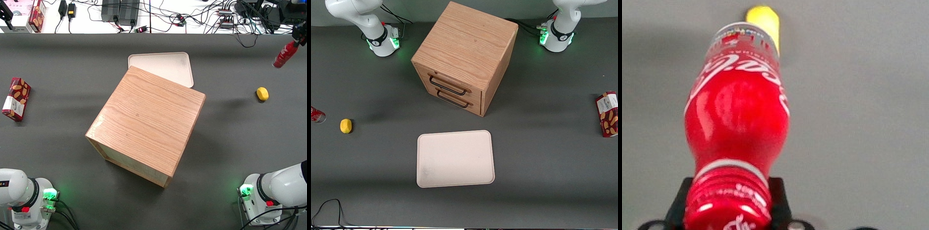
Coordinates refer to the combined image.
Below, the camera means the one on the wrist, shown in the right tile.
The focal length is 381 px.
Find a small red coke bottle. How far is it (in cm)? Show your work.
Location: (735, 112)
Opposite edges: (688, 144), (783, 144)
Apparent span = 783 - 688 = 95 px
True span ~ 4.1 cm
Distance = focal length * true span / apparent span = 381 * 4.1 / 95 = 16.4 cm
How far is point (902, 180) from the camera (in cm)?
62.2
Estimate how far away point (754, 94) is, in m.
0.162
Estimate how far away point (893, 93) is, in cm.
57.2
